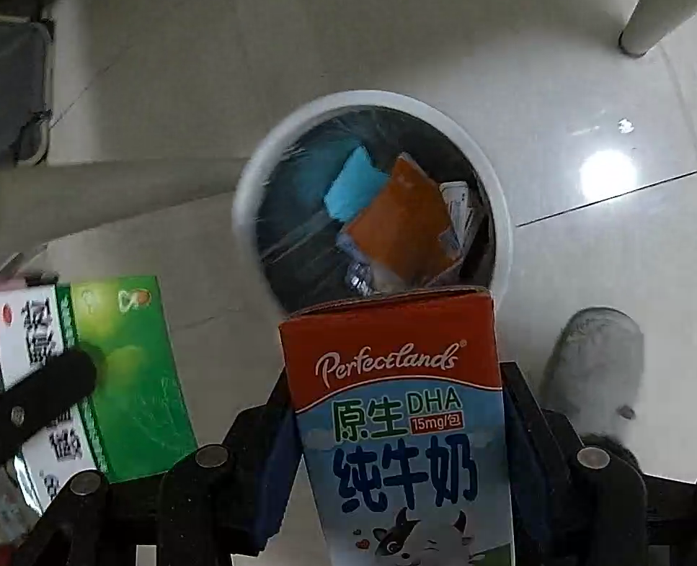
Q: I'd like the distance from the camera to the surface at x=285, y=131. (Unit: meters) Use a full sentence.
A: The distance from the camera to the surface at x=285, y=131 is 0.369 meters.
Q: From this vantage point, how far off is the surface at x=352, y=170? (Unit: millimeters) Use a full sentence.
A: The distance from the camera to the surface at x=352, y=170 is 463 millimeters.
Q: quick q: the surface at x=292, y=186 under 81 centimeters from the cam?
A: Yep.
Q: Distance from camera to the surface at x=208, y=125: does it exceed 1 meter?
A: Nope.
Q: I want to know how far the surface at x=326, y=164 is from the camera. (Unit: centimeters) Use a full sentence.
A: Seen from the camera, the surface at x=326, y=164 lies at a depth of 45.8 centimeters.
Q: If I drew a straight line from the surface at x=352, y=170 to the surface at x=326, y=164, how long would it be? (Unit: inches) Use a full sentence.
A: Between the surface at x=352, y=170 and the surface at x=326, y=164, the distance is 1.1 inches.
